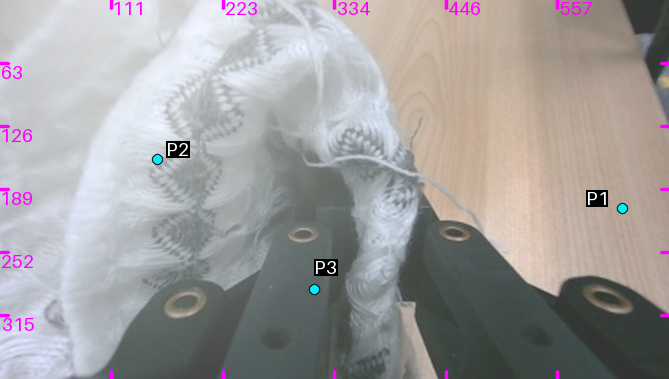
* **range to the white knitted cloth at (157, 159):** 7.0 centimeters
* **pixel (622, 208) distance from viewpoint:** 14.1 centimeters
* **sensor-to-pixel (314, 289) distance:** 6.1 centimeters
